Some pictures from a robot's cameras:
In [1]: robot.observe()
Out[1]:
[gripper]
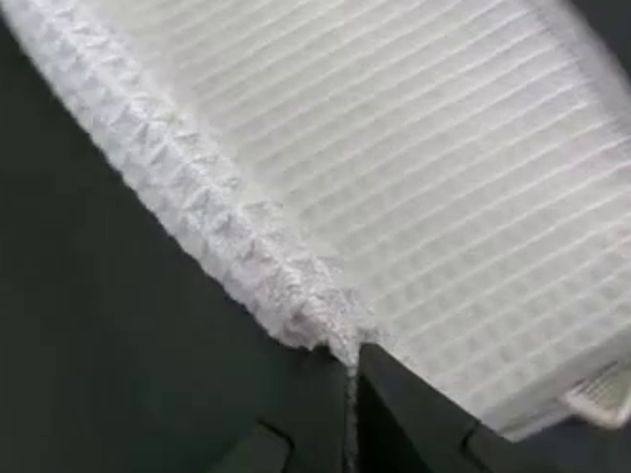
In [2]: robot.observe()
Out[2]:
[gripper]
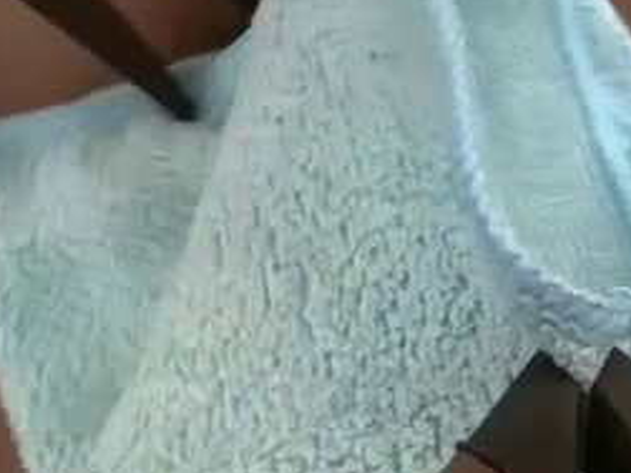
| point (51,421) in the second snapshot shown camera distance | 176 millimeters |
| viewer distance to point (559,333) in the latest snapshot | 132 millimeters |
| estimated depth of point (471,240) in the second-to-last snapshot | 181 millimeters |
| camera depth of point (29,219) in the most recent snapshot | 195 millimeters |
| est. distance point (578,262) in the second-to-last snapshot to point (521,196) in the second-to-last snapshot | 25 millimeters |
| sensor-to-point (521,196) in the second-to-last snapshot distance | 185 millimeters |
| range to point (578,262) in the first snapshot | 178 millimeters |
